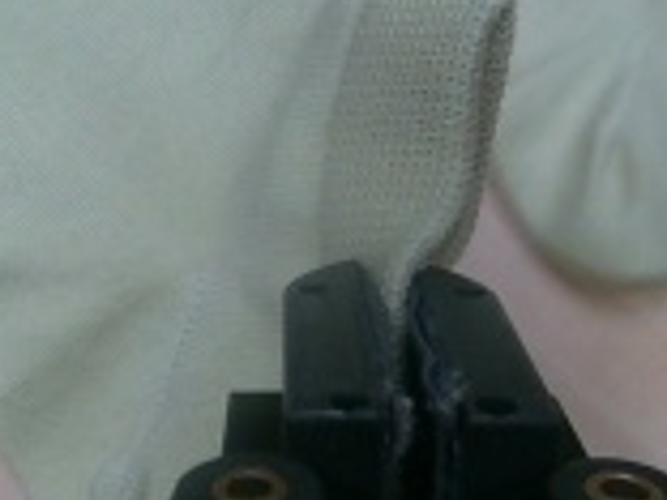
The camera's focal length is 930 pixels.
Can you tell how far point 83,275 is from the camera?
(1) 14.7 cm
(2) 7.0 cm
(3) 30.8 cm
1
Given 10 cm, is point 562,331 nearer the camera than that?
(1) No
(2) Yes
1
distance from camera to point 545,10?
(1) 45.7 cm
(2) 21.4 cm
2
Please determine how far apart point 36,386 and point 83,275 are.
1.9 cm.
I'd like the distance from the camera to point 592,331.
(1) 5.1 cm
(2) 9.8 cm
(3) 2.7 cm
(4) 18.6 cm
4
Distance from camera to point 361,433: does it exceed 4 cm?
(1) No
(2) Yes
2
